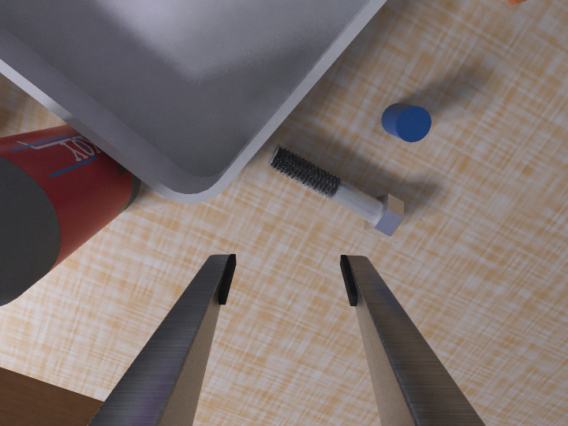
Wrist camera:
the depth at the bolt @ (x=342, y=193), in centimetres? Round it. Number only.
22
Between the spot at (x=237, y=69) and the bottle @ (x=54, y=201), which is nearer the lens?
bottle @ (x=54, y=201)
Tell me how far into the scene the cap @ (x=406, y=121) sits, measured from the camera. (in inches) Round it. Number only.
8
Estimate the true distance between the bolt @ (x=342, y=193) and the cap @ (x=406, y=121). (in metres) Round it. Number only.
0.05
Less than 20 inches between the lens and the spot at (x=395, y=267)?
Yes
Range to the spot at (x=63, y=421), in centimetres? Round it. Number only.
157
